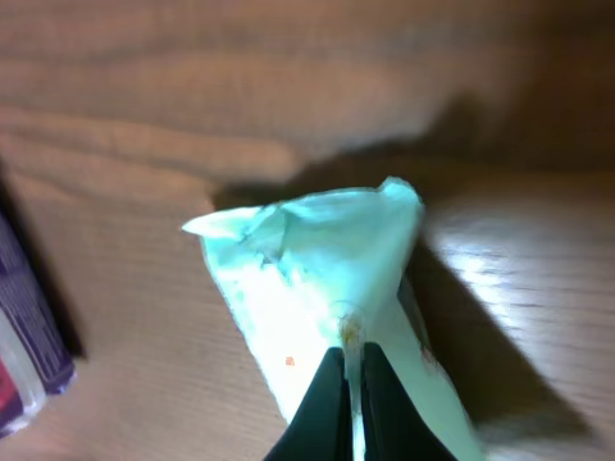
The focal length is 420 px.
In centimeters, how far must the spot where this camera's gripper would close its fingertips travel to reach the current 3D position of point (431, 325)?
4.5

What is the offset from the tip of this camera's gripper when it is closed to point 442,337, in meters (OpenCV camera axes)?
(0.034, -0.001, 0.032)

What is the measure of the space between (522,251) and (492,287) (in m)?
0.014

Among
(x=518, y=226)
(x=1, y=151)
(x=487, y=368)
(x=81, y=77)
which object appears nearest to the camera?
(x=518, y=226)

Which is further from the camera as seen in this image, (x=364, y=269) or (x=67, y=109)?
(x=67, y=109)

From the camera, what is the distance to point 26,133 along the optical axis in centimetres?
17.7

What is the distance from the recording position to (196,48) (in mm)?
126

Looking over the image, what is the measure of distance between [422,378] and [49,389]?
0.187m

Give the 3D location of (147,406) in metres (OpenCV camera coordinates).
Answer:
(-0.082, 0.091, 0.222)

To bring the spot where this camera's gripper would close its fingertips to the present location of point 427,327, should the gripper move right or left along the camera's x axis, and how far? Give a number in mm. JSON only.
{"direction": "right", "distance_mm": 30}

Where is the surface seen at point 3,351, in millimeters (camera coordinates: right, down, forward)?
(-134, 54, 195)

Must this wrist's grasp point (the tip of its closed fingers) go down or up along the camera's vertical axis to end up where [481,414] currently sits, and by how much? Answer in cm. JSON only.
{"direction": "down", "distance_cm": 2.6}

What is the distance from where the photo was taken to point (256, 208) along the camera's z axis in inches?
5.35

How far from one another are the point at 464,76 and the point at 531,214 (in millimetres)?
38

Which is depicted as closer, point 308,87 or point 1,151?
point 308,87

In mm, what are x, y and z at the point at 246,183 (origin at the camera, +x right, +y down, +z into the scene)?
(-19, -15, 137)

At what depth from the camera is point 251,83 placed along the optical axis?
122 millimetres

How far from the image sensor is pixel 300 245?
0.366ft

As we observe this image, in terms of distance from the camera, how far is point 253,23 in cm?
11.5

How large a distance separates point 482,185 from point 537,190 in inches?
0.52

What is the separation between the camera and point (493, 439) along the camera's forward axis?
13.3cm

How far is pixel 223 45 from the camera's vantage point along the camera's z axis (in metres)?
0.122

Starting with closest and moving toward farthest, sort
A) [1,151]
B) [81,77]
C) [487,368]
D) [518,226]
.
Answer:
1. [518,226]
2. [487,368]
3. [81,77]
4. [1,151]

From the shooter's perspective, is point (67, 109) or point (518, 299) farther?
point (67, 109)

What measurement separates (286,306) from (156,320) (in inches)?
3.67

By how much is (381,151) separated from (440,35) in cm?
3.2

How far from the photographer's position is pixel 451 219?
111 mm
